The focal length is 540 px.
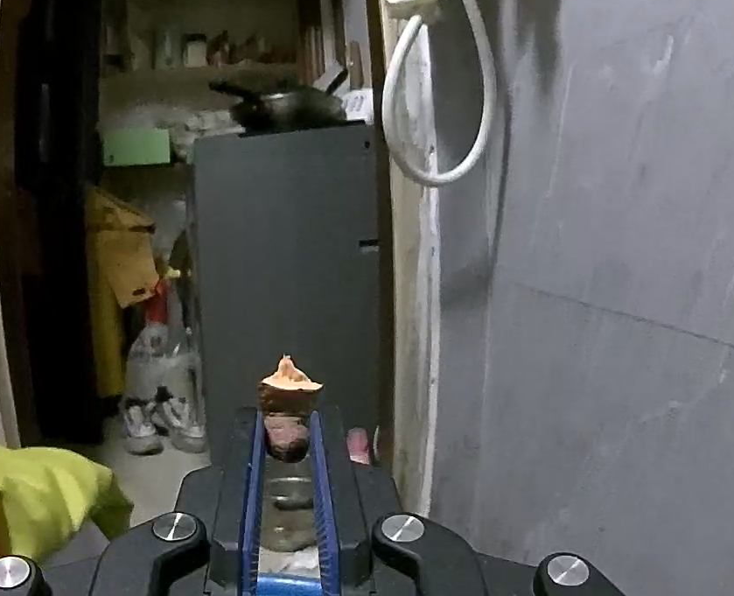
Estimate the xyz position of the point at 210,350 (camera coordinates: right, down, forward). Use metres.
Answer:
(-0.334, 0.114, 1.120)

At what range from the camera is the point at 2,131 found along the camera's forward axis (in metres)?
0.716

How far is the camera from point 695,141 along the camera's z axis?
41.6 cm

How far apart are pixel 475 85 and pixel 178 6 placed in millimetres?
1572

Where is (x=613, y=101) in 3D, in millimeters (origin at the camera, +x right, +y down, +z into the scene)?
(279, -209, 521)

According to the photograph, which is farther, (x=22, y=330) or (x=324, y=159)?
(x=324, y=159)

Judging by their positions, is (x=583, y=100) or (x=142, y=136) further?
(x=142, y=136)

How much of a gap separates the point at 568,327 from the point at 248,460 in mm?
618

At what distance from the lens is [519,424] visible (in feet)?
2.525

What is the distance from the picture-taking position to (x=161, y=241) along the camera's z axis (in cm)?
171.2

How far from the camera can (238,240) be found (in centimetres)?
110.7

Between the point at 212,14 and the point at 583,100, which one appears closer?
the point at 583,100

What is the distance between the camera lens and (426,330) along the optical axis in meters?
0.855

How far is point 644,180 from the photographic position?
49.5 cm

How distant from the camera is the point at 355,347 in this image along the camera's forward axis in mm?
1212

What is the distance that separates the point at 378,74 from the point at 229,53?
1.260 m

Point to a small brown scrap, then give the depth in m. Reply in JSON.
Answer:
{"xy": [287, 392], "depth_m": 0.119}

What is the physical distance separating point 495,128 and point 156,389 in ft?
4.147
